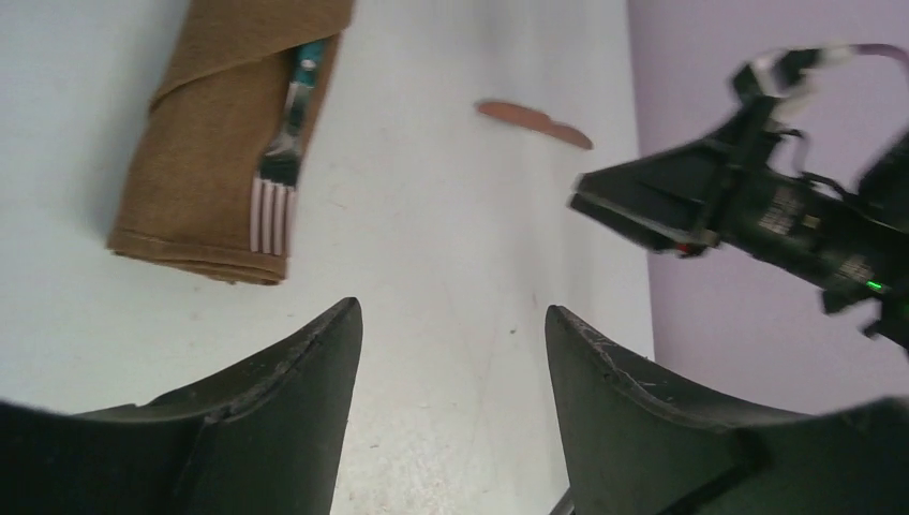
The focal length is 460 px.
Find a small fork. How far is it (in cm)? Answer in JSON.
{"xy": [272, 211], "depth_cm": 26.0}
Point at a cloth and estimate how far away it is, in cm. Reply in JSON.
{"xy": [215, 113], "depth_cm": 23.3}
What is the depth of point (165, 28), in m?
0.231
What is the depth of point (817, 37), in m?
0.554
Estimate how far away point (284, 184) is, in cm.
26.5
